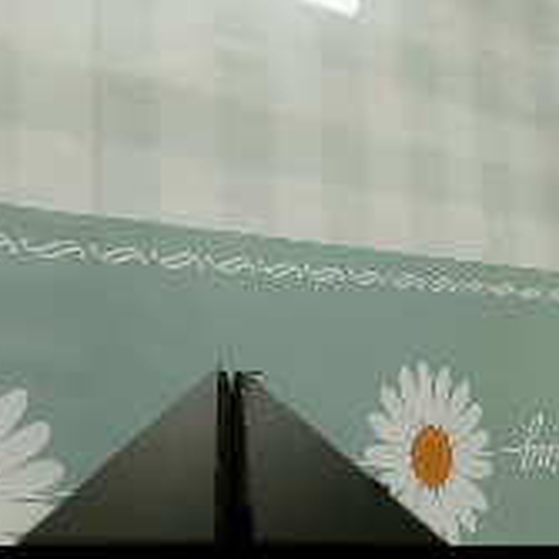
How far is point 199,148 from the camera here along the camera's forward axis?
17.48 inches

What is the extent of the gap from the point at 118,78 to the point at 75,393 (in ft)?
0.542

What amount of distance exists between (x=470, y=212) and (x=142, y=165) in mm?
268

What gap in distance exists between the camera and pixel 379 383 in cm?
50.3

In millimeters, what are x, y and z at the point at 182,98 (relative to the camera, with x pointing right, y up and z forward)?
(-53, 100, 441)

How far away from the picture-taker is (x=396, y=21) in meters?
0.568

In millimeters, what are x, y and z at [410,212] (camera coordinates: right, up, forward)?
(88, 45, 546)

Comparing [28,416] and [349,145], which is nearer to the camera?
[28,416]

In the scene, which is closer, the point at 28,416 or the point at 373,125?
the point at 28,416

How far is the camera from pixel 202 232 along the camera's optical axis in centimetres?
43.8

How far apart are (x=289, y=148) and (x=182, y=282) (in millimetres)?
117

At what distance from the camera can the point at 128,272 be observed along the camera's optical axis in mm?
405

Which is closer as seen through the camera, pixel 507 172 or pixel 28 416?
pixel 28 416

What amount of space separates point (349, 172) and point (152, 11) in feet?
0.523

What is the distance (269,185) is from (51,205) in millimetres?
138

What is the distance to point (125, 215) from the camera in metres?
0.409

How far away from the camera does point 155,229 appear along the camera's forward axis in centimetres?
41.9

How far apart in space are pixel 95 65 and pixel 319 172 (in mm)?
156

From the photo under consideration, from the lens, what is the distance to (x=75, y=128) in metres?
0.398

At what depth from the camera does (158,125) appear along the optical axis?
0.430 meters

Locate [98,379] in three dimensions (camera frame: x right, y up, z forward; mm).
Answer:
(-87, -48, 384)
